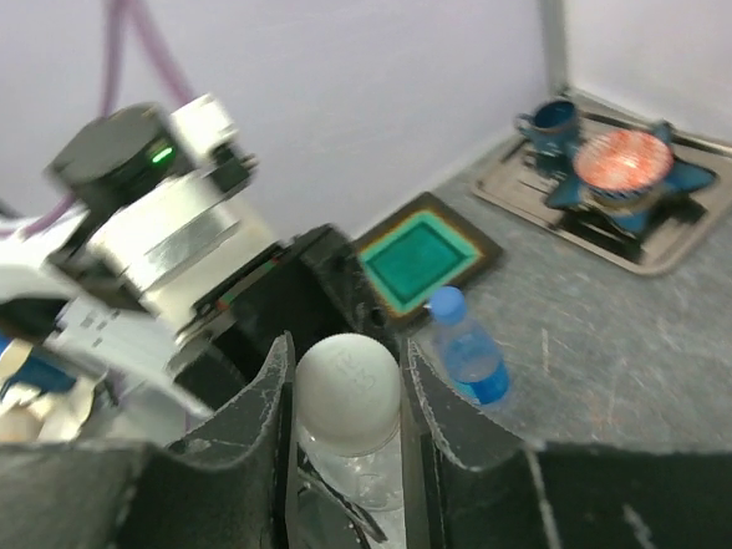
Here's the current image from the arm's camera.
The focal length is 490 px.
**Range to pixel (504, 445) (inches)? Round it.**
The camera is 3 in from pixel (504, 445).

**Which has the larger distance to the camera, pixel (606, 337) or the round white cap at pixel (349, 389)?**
I think pixel (606, 337).

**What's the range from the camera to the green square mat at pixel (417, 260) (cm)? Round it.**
Looks like 78 cm.

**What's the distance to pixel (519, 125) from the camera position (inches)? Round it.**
33 in from the camera.

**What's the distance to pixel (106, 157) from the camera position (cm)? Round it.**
Estimated at 22 cm.

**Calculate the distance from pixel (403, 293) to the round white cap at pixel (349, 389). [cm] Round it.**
~62 cm

